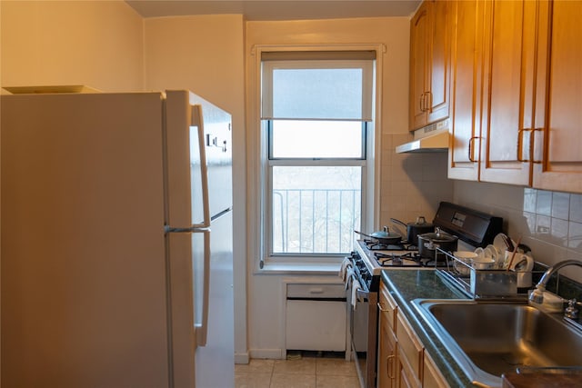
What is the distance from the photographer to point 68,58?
183cm

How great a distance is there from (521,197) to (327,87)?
1491mm

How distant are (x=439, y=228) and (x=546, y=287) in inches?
36.8

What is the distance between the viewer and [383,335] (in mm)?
1787

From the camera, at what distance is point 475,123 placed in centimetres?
153

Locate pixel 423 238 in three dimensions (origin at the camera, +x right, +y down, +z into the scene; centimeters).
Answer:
(77, 26, 208)

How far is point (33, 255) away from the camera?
4.37 ft

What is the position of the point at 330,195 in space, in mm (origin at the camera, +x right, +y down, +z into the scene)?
(316, 15, 2867)

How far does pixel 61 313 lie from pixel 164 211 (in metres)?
0.56

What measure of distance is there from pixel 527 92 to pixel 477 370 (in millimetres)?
860

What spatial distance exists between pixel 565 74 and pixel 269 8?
1929mm

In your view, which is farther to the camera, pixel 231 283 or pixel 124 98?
pixel 231 283

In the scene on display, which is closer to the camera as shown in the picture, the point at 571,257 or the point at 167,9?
the point at 571,257

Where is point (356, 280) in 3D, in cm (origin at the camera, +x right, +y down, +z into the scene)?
(39, 51, 213)

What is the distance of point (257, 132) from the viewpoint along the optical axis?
2658mm

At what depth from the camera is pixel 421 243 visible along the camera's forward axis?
6.81 ft

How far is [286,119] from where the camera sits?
2680mm

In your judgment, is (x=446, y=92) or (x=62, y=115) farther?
(x=446, y=92)

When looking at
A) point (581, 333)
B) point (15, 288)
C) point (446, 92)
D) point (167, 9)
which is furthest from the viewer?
point (167, 9)

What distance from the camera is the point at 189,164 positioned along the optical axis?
50.0 inches

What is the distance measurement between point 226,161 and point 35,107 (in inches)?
31.9

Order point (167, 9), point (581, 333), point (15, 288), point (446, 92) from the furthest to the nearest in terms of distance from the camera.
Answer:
point (167, 9) → point (446, 92) → point (15, 288) → point (581, 333)

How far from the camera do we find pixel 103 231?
4.29ft
